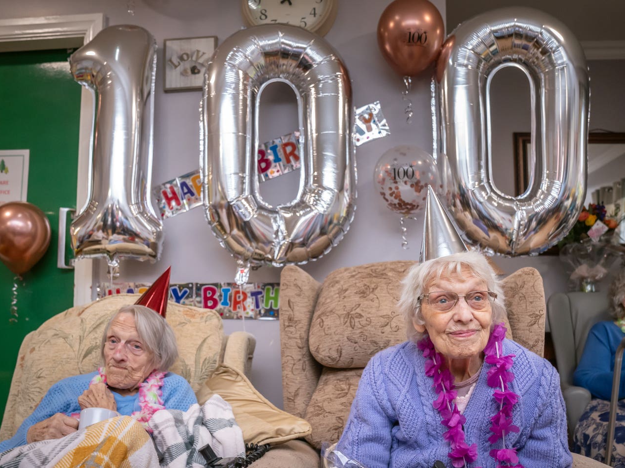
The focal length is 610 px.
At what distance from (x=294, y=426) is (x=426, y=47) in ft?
5.28

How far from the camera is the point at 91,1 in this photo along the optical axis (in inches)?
119

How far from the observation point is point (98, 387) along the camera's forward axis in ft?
5.82

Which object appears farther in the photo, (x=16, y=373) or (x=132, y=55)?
(x=132, y=55)

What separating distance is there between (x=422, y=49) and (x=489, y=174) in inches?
22.8

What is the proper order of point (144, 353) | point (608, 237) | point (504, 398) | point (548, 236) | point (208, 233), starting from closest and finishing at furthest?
point (504, 398)
point (144, 353)
point (548, 236)
point (208, 233)
point (608, 237)

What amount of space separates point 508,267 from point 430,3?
1.79 metres

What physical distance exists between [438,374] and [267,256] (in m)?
1.09

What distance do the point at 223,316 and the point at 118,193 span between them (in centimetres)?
72

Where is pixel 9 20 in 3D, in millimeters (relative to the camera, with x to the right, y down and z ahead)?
(-1519, -1071, 3064)

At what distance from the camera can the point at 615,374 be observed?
220cm

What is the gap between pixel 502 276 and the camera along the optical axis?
3157 millimetres

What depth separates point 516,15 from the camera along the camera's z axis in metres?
2.44

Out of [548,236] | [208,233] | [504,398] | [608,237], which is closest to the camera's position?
[504,398]

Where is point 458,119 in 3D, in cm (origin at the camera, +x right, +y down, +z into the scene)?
(58, -46, 243)

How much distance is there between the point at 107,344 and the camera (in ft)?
6.06

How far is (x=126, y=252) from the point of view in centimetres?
256

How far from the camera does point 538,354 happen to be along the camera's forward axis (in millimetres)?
1829

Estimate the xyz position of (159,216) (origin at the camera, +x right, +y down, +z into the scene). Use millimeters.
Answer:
(-712, -82, 2847)

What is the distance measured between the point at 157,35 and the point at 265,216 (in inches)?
47.2

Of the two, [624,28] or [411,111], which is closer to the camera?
[411,111]

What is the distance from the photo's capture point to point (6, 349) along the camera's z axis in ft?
10.0

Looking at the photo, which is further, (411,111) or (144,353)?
(411,111)
